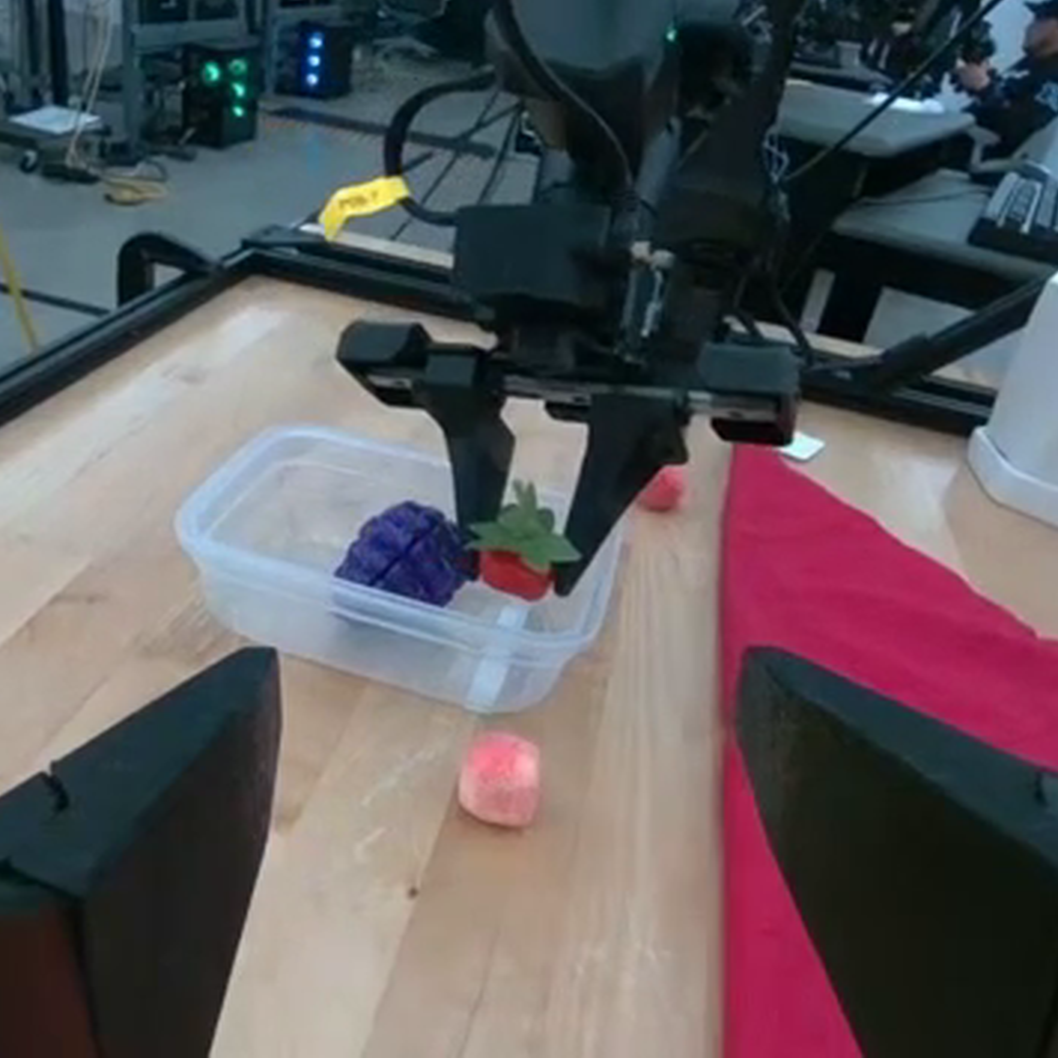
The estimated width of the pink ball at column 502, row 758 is 1 in.
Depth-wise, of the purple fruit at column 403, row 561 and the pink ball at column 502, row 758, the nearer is the pink ball.
